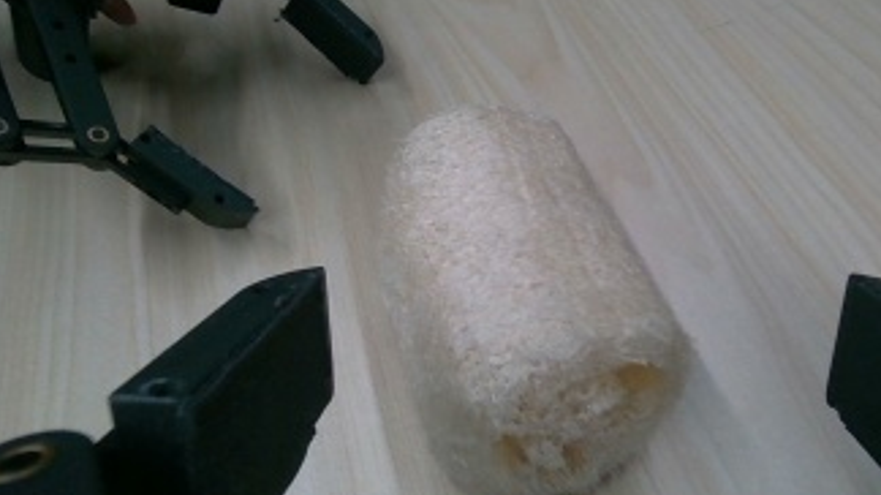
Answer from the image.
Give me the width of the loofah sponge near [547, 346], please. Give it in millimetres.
About 56 millimetres across.
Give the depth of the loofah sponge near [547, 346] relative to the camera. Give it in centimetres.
Its depth is about 11.3 centimetres.
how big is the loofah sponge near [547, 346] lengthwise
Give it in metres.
About 0.098 metres.
